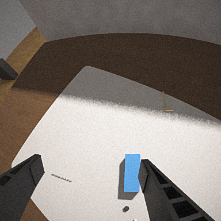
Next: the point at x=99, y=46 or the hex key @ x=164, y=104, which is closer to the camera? hex key @ x=164, y=104
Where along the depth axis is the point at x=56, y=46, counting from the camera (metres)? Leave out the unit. 0.582
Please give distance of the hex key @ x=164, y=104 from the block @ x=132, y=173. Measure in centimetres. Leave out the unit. 17.6
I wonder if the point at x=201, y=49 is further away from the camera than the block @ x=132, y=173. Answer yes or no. Yes
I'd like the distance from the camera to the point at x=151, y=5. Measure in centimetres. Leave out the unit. 36.2
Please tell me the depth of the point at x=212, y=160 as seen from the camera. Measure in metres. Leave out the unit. 0.217
